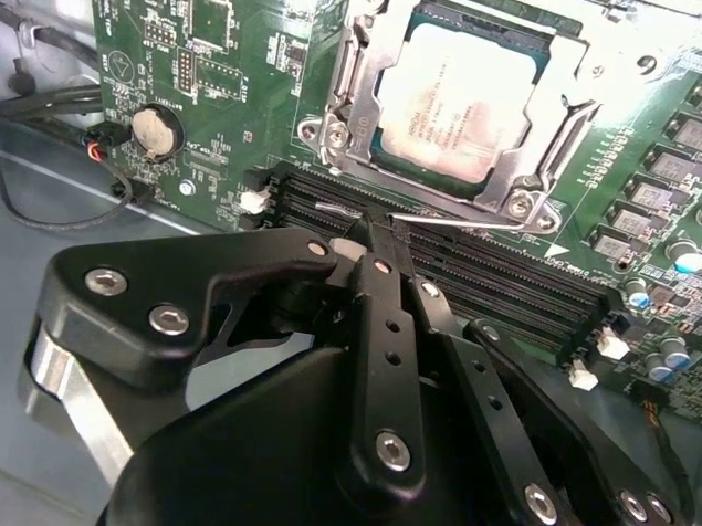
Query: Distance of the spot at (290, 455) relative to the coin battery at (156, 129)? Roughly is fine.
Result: Approximately 0.16 m.
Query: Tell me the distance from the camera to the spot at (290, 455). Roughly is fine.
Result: Approximately 0.06 m.
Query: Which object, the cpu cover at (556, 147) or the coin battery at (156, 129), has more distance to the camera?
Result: The coin battery.
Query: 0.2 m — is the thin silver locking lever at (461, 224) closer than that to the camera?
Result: Yes.
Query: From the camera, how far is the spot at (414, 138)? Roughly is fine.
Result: Approximately 0.15 m.
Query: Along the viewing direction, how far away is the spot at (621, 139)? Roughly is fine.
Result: Approximately 0.14 m.
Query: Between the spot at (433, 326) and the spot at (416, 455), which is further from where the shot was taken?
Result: The spot at (433, 326).
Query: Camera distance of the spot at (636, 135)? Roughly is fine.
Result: Approximately 0.13 m.
